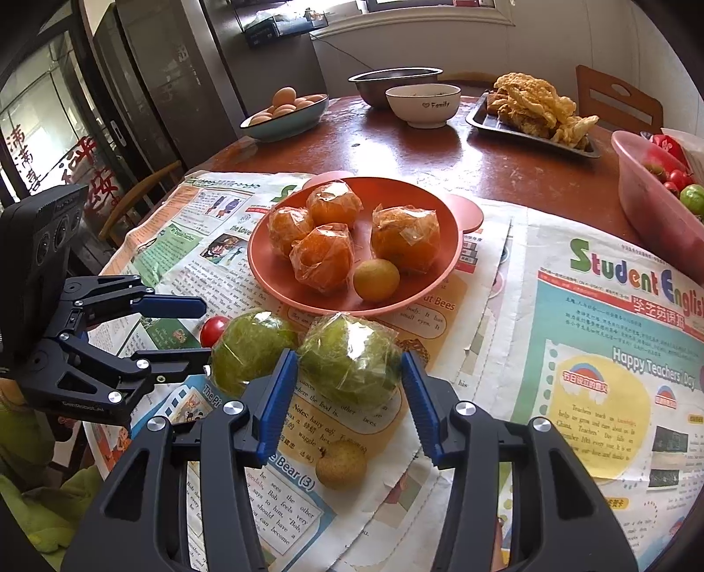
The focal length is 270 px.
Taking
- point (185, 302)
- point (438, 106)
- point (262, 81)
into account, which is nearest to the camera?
point (185, 302)

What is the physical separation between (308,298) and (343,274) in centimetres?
2.9

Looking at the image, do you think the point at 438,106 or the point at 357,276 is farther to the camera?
the point at 438,106

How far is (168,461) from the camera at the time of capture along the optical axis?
51 mm

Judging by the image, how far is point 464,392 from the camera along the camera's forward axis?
4.80 inches

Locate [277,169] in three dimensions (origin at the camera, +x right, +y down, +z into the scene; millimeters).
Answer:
(-100, -170, 345)

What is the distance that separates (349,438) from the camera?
4.79 inches

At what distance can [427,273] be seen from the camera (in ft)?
0.521

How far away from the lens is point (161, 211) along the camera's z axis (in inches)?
15.19

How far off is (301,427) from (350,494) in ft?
0.146

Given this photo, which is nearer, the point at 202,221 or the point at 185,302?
the point at 185,302

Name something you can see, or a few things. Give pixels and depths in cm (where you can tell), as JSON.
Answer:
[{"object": "small brown fruit", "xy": [340, 464], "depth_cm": 9.7}, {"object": "orange plate", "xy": [440, 264]}, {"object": "desk", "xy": [484, 167], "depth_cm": 24.6}, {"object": "newspaper", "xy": [594, 352]}]

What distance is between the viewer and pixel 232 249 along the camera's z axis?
241mm

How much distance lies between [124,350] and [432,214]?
0.296 meters

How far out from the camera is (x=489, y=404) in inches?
4.49

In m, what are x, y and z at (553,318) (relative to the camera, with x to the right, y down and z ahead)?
(0.124, 0.017, 0.129)

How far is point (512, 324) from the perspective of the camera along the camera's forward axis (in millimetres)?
136

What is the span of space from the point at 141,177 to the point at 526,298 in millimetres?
1908
